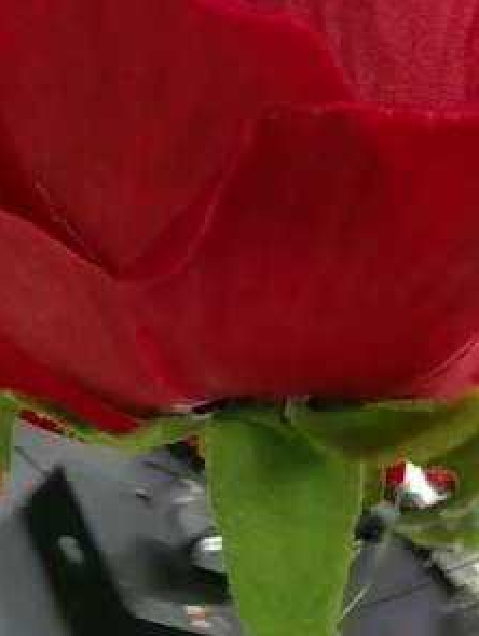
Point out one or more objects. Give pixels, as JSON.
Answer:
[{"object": "deep-red artificial rose", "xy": [253, 87]}]

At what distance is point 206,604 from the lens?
7.994ft

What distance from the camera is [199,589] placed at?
8.174ft

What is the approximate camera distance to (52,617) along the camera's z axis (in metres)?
2.201

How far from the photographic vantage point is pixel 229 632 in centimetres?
241.1
